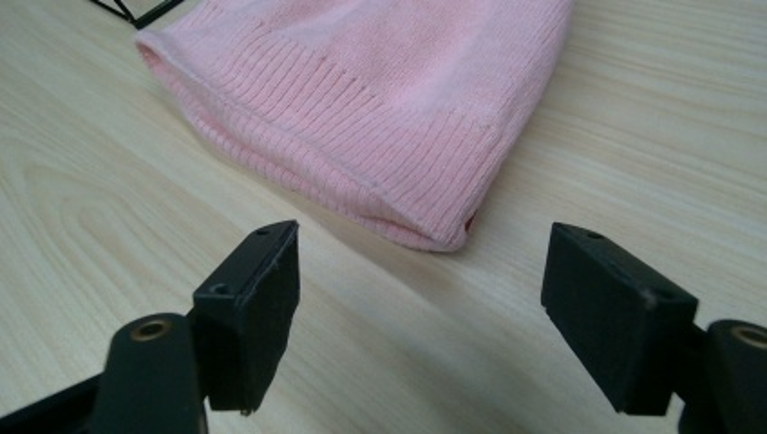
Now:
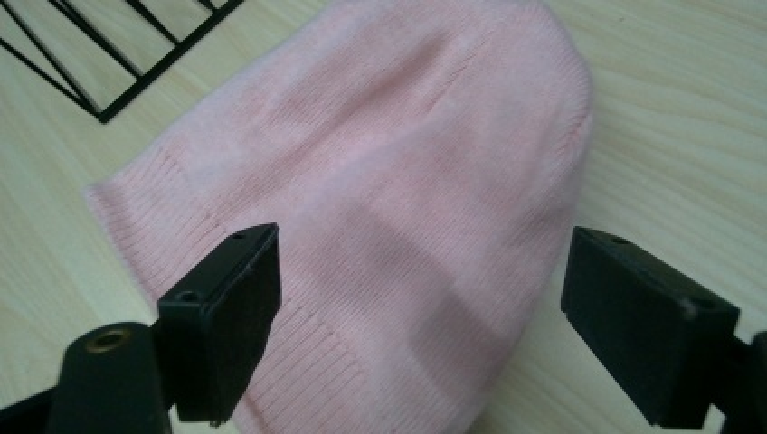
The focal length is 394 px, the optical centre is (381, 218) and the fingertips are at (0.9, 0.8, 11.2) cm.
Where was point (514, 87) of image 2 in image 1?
out of view
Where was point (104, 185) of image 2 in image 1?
[153, 32]
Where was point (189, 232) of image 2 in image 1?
[242, 38]
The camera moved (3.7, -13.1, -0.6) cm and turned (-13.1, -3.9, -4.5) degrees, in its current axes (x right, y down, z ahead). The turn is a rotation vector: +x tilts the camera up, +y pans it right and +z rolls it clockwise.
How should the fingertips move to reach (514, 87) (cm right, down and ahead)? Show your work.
In image 1: out of view, so can't triangulate
Depth ≈ 15.1 cm
Right of the camera = (x - centre x) · depth / focal length = (514 - 381) · 15.1 / 394 = 5.1 cm
Down from the camera = (y - centre y) · depth / focal length = (87 - 218) · 15.1 / 394 = -5.0 cm
Offset = (right, down, depth) - fingertips = (5.1, -5.0, 15.1) - (0.9, 0.8, 11.2) = (4.2, -5.8, 3.9) cm
Would the fingertips close on that exact spot? no
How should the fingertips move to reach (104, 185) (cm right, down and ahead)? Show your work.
In image 1: (153, 32)
Lens distortion: small
Without the rotation = (153, 32) rotated by (13.1, 3.9, 4.5) degrees = (176, -103)
Shift in y = -103 - 185 = -288 px
Pixels from centre = -103 - 218 = -321 px
Depth = (focal length · move down - pixels from centre · move ahead) / shift = (394 · (-13.1) - (-321) · (-0.6)) / (-288) = (-5161.4 - 192.6) / (-288) = -5354 / (-288) = 18.6 cm
Right of the camera ≈ -13.3 cm
Down from the camera ≈ -1.6 cm
Offset = (right, down, depth) - fingertips = (-13.3, -1.6, 18.6) - (0.9, 0.8, 11.2) = (-14.2, -2.4, 7.4) cm
Would the fingertips close on that exact spot? no
